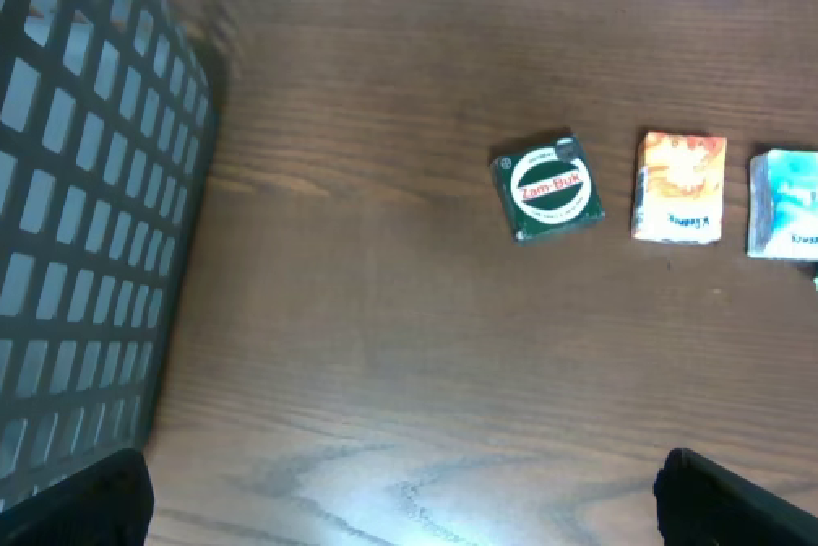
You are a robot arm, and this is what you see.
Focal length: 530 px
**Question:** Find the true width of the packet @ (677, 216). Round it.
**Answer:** The packet @ (677, 216) has a width of 6 cm.

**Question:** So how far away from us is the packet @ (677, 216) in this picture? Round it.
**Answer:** Along the camera's viewing axis, the packet @ (677, 216) is 36 cm out.

